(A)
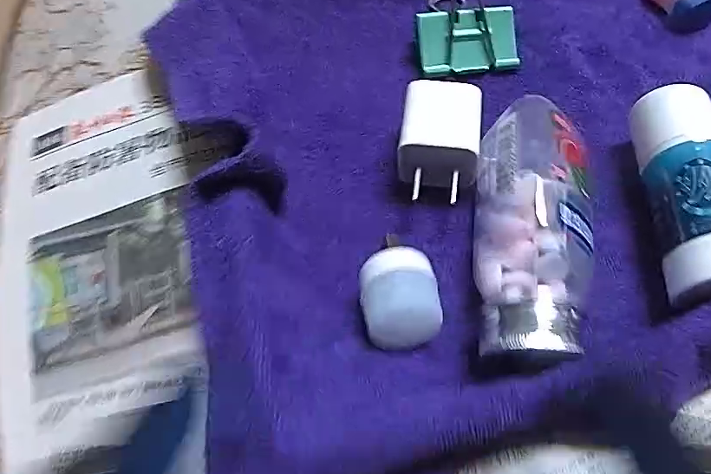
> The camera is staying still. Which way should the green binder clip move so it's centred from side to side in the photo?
left
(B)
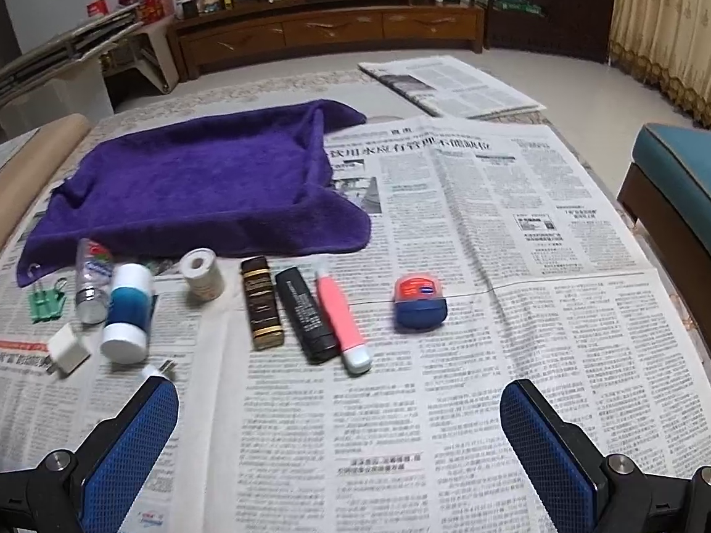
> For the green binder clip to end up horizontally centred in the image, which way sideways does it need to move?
right
